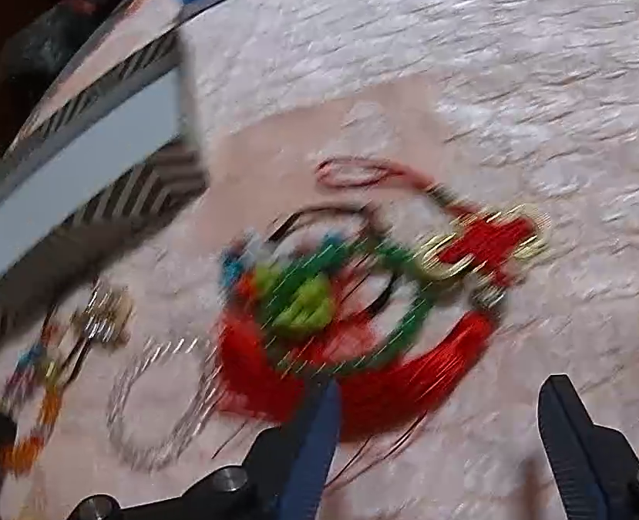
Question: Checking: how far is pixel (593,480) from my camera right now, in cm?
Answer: 7.0 cm.

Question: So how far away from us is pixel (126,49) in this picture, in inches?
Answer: 22.6 in.

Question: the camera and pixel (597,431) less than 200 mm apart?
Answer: Yes.

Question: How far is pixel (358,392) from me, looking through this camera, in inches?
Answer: 6.1 in.

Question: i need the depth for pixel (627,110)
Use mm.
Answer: 184 mm.

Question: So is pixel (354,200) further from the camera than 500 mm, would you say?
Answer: No.

